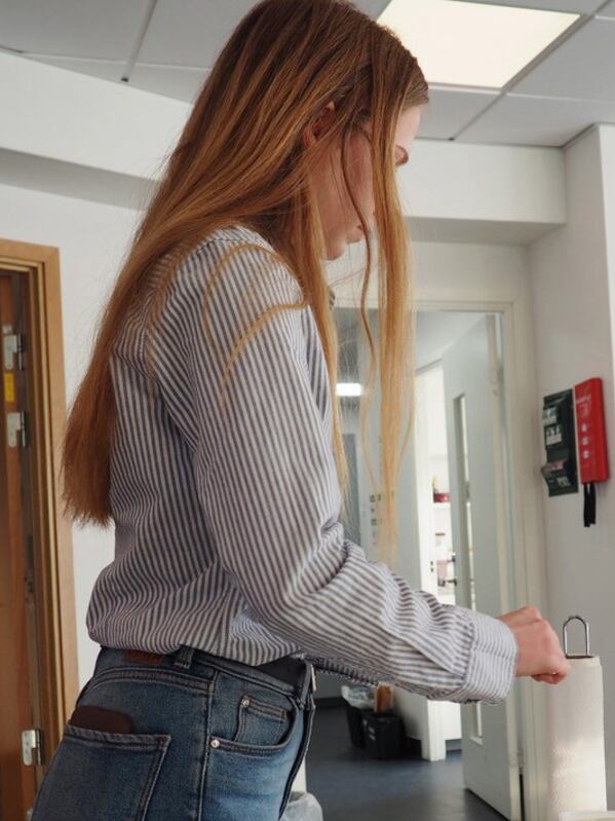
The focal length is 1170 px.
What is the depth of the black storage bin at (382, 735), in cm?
669.9
